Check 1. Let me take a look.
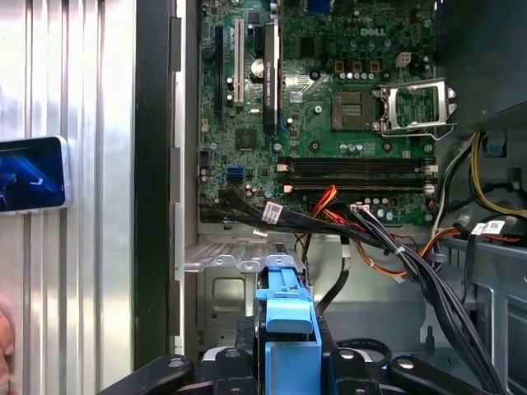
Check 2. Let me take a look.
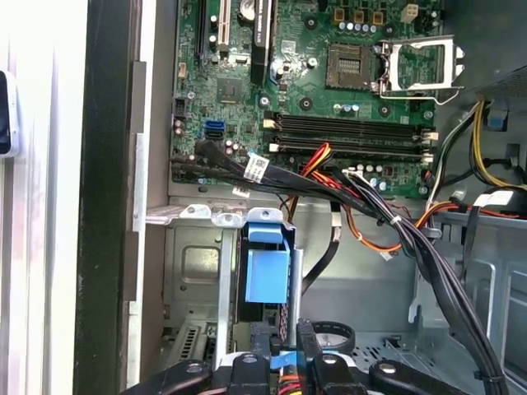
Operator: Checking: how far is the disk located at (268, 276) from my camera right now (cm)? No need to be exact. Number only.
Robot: 16
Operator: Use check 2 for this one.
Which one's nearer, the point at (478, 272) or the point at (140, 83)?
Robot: point at (140, 83)
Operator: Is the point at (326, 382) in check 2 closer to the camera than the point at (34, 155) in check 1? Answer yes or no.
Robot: yes
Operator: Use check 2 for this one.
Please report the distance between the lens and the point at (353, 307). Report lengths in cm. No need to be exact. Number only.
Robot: 33
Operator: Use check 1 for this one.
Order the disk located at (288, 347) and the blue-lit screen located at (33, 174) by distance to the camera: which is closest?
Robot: disk
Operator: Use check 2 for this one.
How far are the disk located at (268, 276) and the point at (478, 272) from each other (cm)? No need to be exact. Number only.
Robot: 22
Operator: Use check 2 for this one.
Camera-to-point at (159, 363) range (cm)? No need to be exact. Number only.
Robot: 25
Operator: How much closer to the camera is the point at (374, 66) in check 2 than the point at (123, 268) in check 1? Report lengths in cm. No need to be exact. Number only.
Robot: 5
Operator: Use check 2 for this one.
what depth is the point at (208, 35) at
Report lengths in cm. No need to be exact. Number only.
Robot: 29
